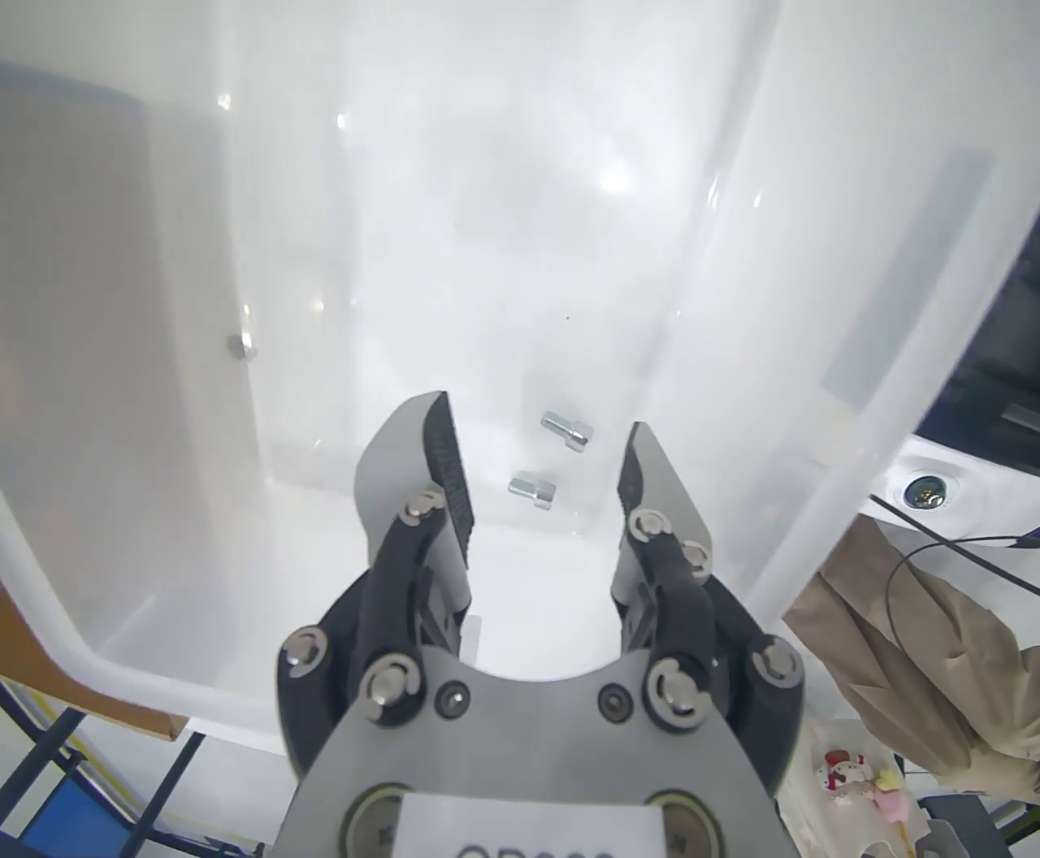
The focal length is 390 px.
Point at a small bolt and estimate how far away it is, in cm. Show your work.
Pixel: (579, 433)
Edge pixels: (542, 418), (589, 441)
Span in the image = √((589 - 542)² + (441 - 418)²) = 52 px
Actual span ≈ 2.6 cm
Depth = focal length · actual span / span in the image = 390 · 2.6 / 52 = 19.5 cm
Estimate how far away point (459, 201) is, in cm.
14.6
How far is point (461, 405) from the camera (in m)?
0.190
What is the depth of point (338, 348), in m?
0.179
